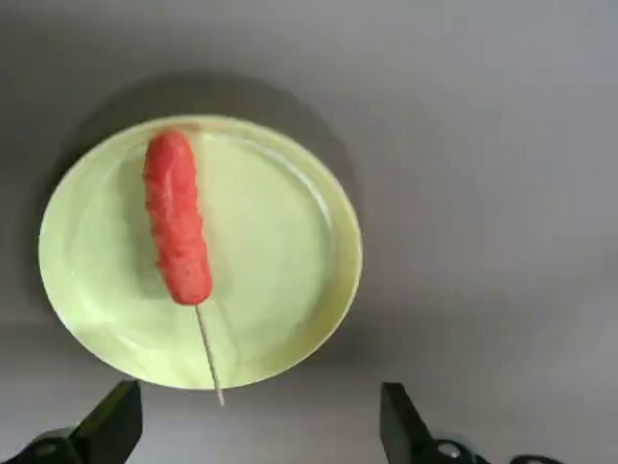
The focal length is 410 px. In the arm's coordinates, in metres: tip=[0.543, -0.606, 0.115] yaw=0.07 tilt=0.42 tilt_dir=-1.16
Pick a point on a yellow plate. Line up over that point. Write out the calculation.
Yellow plate: at (272, 252)
Going straight down, the gripper lands at: (247, 246)
Gap right in the picture ≈ 0.016 m
Gap up in the picture ≈ -0.005 m
Picture right, in the arm's axes = (cos(yaw), sin(yaw)) = (cos(0.07), sin(0.07)) = (0.998, 0.070)
Picture up, in the arm's axes = (-sin(yaw), cos(yaw)) = (-0.070, 0.998)
Move = gap right · picture right + gap up · picture up = 0.016 · (0.998, 0.070) + (-0.005) · (-0.070, 0.998) = (0.016, -0.004) m
New position = tip + move = (0.543, -0.606) + (0.016, -0.004) = (0.559, -0.610) m
Distance to move = √(0.016² + (-0.004)²) = 0.016 m
Lined up already (within 0.02 m)? 0.016 < 0.02, so yes
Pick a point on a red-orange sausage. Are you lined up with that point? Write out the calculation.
Red-orange sausage: at (177, 216)
Going straight down, the gripper lands at: (247, 246)
Gap right in the picture ≈ -0.035 m
Gap up in the picture ≈ 0.036 m
Picture right, in the arm's axes = (cos(yaw), sin(yaw)) = (cos(0.07), sin(0.07)) = (0.998, 0.070)
Picture up, in the arm's axes = (-sin(yaw), cos(yaw)) = (-0.070, 0.998)
Move = gap right · picture right + gap up · picture up = -0.035 · (0.998, 0.070) + 0.036 · (-0.070, 0.998) = (-0.037, 0.033) m
New position = tip + move = (0.543, -0.606) + (-0.037, 0.033) = (0.506, -0.573) m
Distance to move = √((-0.037)² + 0.033²) = 0.050 m
Lined up (within 0.02 m)? 0.050 ≥ 0.02, so no
